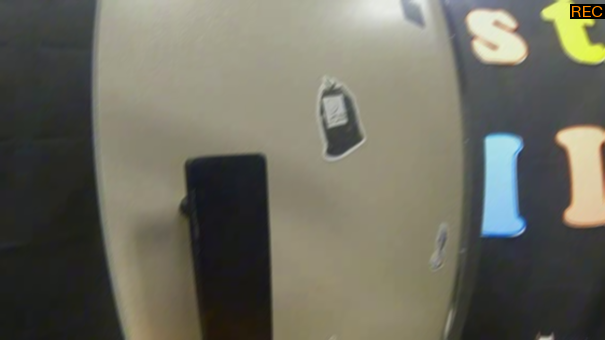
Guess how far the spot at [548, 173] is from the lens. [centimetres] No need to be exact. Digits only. 80
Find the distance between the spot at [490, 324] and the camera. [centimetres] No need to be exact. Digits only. 82
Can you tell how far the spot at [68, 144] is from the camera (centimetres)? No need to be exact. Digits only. 96
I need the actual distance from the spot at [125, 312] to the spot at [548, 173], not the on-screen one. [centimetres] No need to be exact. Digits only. 102
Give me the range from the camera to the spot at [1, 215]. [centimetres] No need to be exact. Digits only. 77
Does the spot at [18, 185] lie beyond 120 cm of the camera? no
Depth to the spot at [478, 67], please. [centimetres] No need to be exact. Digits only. 91
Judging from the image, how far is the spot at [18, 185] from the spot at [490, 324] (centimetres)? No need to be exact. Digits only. 149
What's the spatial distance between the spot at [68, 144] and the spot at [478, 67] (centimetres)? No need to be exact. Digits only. 129
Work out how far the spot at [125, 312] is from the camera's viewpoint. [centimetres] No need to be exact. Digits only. 11
